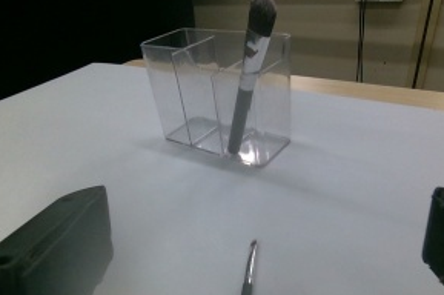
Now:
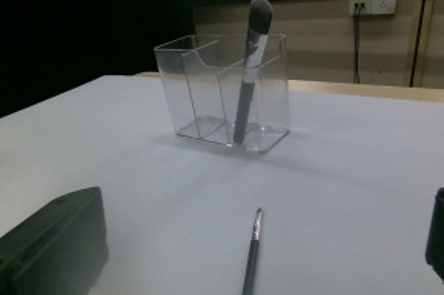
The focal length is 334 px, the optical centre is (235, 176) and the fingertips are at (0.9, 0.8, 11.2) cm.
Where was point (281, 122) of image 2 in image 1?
[282, 132]
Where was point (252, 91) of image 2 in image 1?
[250, 99]
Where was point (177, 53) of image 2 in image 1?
[166, 51]
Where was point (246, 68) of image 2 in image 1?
[244, 73]
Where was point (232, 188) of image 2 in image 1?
[225, 209]
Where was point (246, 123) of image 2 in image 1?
[243, 132]
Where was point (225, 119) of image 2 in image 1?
[218, 123]
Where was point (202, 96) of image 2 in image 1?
[193, 98]
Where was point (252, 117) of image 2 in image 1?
[250, 124]
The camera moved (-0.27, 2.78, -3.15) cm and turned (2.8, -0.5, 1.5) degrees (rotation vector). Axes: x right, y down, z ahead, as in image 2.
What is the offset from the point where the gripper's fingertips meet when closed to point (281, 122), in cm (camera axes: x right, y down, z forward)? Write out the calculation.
Same point in image 1: (282, 132)
Lens distortion: small
With the camera's turn undone = (282, 132) rotated by (-2.8, 0.5, -1.5) degrees = (284, 147)
Parallax in y = 147 - 122 = 25 px
Pixels from centre = 147 - 176 = -29 px
Depth = (focal length * move down - pixels from centre * move ahead) / parallax = (334 * 2.78 - (-29) * (-3.15)) / 25 = (928.52 - 91.35) / 25 = 837.17 / 25 = 33.5 cm
Right of the camera = (x - centre x) * depth / focal length = (281 - 235) * 33.5 / 334 = 4.6 cm
Down from the camera = (y - centre y) * depth / focal length = (122 - 176) * 33.5 / 334 = -5.4 cm
Offset = (right, down, depth) - fingertips = (4.6, -5.4, 33.5) - (0.9, 0.8, 11.2) = (3.7, -6.2, 22.3) cm
Is that point where the fingertips would close? no
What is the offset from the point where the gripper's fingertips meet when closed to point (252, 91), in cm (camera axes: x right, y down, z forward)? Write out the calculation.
Same point in image 1: (250, 99)
Lens distortion: small
With the camera's turn undone = (250, 99) rotated by (-2.8, 0.5, -1.5) degrees = (251, 116)
Parallax in y = 116 - 91 = 25 px
Pixels from centre = 116 - 176 = -60 px
Depth = (focal length * move down - pixels from centre * move ahead) / parallax = (334 * 2.78 - (-60) * (-3.15)) / 25 = (928.52 - 189) / 25 = 739.52 / 25 = 29.6 cm
Right of the camera = (x - centre x) * depth / focal length = (252 - 235) * 29.6 / 334 = 1.5 cm
Down from the camera = (y - centre y) * depth / focal length = (91 - 176) * 29.6 / 334 = -7.5 cm
Offset = (right, down, depth) - fingertips = (1.5, -7.5, 29.6) - (0.9, 0.8, 11.2) = (0.6, -8.3, 18.4) cm
Is that point where the fingertips would close? no
